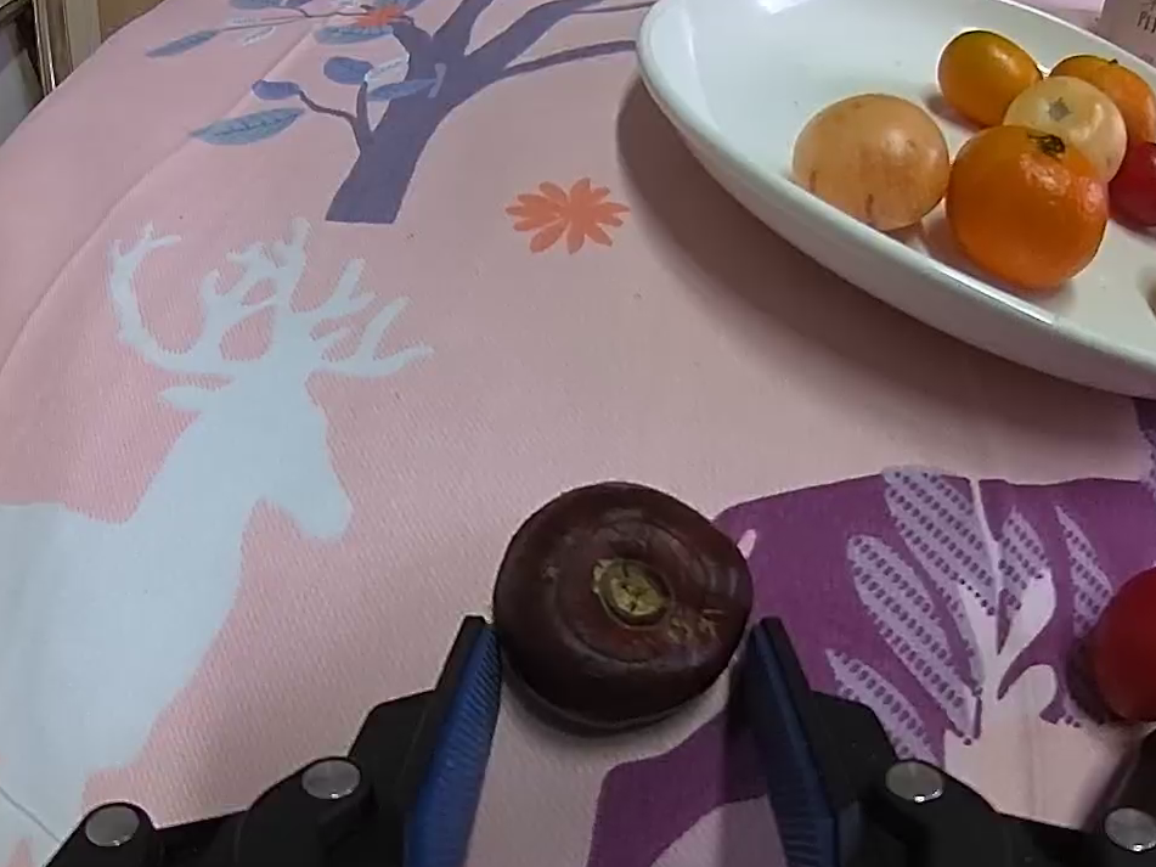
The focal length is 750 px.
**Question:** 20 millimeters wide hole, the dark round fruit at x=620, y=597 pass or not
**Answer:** no

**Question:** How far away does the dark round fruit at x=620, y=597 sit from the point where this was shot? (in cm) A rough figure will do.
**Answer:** 11 centimeters

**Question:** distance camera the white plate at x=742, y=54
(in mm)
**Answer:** 236 millimeters

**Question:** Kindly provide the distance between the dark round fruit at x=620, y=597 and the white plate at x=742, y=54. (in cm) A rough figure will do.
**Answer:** 21 centimeters

